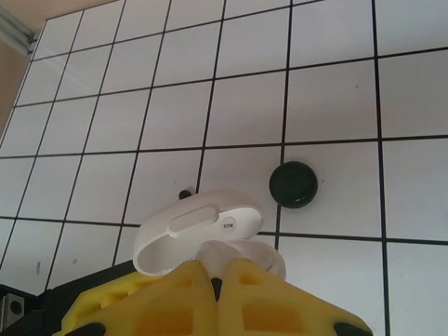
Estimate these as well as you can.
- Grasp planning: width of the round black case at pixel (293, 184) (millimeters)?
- 48 millimeters
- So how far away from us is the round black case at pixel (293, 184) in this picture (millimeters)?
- 371 millimeters
